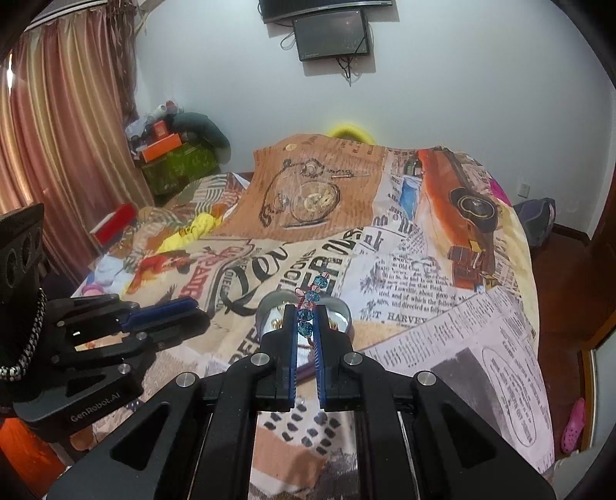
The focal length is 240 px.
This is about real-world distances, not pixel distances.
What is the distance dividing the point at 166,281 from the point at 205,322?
0.276 m

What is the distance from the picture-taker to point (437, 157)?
0.601 m

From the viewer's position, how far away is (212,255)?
45.0 centimetres

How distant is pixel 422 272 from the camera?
290 millimetres

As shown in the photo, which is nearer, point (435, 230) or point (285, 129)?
point (435, 230)

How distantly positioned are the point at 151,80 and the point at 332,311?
2.374 metres

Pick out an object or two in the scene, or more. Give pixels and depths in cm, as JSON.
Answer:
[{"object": "heart-shaped tin", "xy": [339, 312], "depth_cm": 24.4}]

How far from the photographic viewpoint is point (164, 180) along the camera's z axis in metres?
1.449

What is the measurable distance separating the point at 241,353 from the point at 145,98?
2.432m

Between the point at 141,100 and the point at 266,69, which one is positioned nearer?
the point at 266,69

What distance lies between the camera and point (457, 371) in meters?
0.178

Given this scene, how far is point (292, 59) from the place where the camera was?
1.052 m

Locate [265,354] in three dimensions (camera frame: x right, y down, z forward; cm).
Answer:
(-1.2, 3.6, 7.9)

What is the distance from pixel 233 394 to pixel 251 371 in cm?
1.1

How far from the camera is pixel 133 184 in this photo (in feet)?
4.799

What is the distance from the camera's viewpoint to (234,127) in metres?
1.502

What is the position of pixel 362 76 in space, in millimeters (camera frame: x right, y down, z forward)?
(342, -979, 1007)

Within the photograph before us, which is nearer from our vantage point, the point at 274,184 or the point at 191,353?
the point at 191,353
